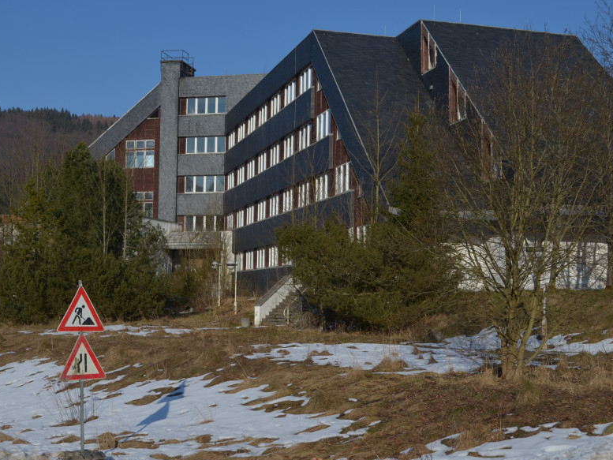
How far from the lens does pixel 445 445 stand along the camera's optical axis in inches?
419

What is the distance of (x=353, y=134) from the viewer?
34.1m

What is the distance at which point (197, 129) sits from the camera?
59.6 m

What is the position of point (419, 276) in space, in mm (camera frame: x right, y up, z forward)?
(3556, -1468, 24114)

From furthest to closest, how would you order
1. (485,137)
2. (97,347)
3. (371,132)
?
(371,132) → (97,347) → (485,137)

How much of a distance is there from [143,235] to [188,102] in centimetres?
2044

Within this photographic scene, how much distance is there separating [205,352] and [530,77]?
10.8 metres

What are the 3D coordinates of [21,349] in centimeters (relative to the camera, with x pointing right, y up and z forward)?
(-957, -403, 2560)

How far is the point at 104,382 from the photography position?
19.5 meters

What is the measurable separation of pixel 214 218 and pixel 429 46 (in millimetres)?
21067

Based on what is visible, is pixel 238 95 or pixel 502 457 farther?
pixel 238 95

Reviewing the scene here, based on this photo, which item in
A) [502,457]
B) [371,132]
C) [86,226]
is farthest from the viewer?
[86,226]

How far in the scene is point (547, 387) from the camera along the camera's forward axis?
12569 millimetres

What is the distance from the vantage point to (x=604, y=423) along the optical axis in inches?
405

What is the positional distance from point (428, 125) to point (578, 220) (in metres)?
5.20

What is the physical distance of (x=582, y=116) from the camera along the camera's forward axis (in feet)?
48.8

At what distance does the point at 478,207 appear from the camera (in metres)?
15.2

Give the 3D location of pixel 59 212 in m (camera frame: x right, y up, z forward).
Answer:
(-12.45, 0.87, 38.57)

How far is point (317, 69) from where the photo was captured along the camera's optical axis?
1556 inches

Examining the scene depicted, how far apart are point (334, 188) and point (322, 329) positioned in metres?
11.0

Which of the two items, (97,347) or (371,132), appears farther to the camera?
(371,132)

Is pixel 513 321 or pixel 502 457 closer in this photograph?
pixel 502 457

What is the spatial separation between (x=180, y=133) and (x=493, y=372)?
155 feet
